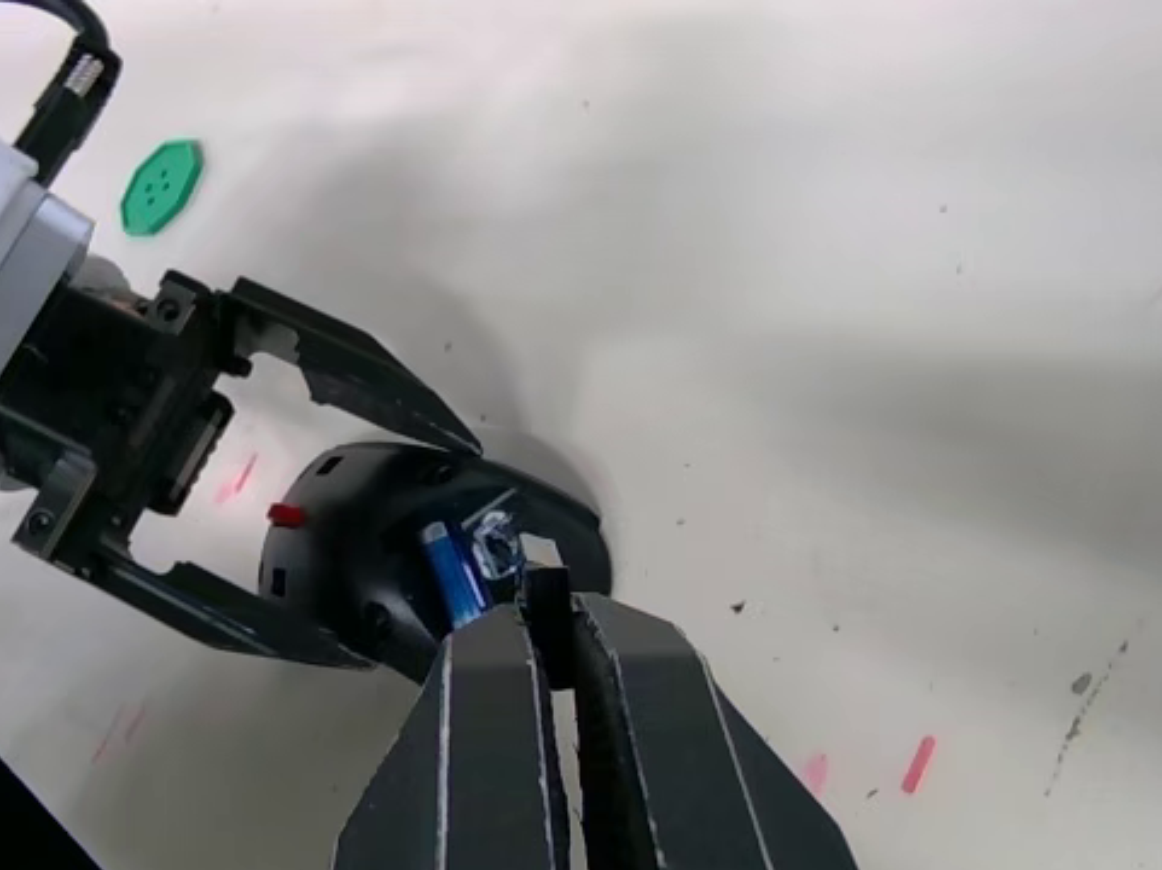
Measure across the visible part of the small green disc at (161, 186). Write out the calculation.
Physical span ≈ 5.0 cm
Edges: (136, 239), (185, 139)
Apparent span = √((185 − 136)² + (239 − 139)²) = 111 px
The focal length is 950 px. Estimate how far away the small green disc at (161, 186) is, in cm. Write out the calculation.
Depth = focal length × physical span ÷ apparent span = 950 × 5.0 ÷ 111 = 42.8 cm
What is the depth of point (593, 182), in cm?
27.4
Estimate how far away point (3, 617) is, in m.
0.370
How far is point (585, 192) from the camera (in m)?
0.275
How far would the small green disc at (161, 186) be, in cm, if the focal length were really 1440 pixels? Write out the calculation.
Depth = focal length × physical span ÷ apparent span = 1440 × 5.0 ÷ 111 = 64.9 cm
